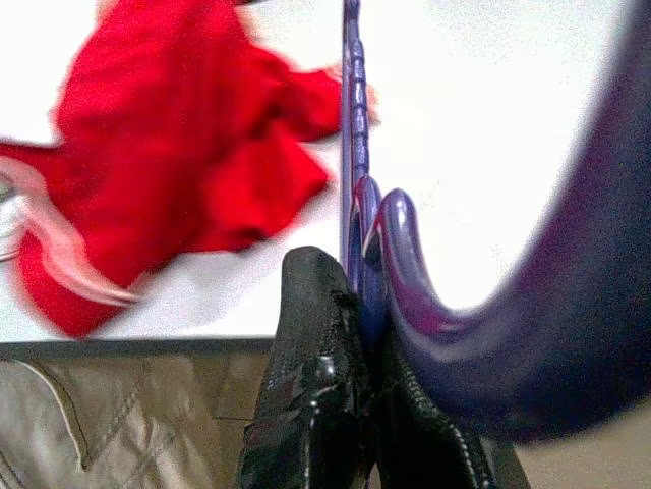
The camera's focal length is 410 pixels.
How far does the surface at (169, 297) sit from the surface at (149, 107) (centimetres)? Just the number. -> 9.8
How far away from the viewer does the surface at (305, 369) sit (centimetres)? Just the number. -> 5.9
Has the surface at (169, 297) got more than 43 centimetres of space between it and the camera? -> No.
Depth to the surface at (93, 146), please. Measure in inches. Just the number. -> 8.5
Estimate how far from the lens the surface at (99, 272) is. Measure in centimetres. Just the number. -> 20.0
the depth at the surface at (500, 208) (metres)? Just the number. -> 0.205
